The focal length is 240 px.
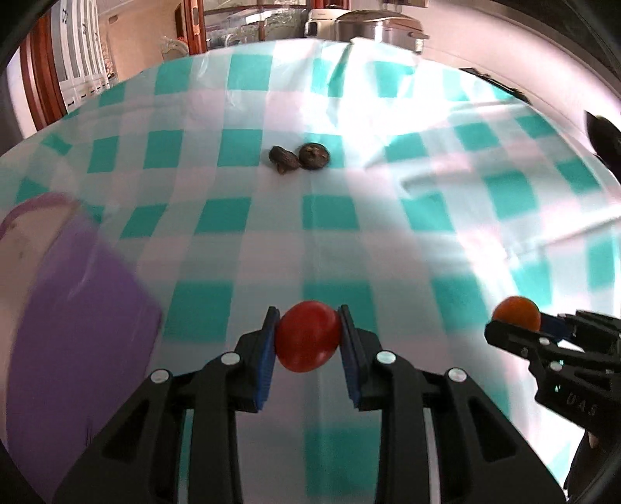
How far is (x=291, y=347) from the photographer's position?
100mm

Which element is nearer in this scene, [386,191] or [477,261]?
[477,261]

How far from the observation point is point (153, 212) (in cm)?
24.5

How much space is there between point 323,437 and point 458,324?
0.137 meters

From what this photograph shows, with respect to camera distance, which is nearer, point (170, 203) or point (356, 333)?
point (356, 333)

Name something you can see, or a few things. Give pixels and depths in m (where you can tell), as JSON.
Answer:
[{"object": "checked tablecloth", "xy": [271, 240], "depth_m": 0.218}, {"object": "purple container", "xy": [58, 294]}, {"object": "red tomato", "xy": [306, 336], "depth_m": 0.100}, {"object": "metal cooker", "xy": [380, 25]}, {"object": "orange", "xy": [518, 312]}]

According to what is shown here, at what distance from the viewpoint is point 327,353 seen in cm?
10.1

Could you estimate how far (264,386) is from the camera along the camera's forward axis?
0.073 meters

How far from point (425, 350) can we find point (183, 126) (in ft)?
1.226

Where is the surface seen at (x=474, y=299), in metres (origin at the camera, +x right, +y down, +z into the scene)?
(0.150, 0.041, 0.178)

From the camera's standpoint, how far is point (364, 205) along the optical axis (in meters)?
0.249

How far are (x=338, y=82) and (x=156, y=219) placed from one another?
29.0 centimetres

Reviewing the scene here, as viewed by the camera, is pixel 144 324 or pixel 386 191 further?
pixel 386 191

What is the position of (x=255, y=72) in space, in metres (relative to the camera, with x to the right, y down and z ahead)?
(-0.071, -0.243, 0.244)

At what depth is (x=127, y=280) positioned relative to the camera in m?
0.117

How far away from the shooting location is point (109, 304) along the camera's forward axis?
0.100 m

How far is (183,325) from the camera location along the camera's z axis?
16.3cm

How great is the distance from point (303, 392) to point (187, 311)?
10.9cm
